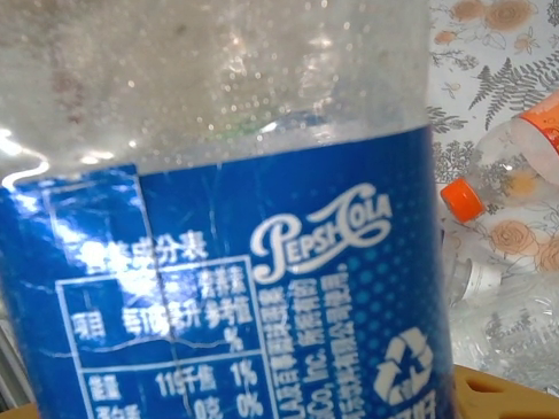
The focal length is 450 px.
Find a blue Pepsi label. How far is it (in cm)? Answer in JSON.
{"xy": [231, 325], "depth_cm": 4.8}
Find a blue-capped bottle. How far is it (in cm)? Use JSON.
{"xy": [191, 139], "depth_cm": 5.1}
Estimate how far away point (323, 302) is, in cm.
4.9
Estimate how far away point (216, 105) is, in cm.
5.3
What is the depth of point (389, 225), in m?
0.052
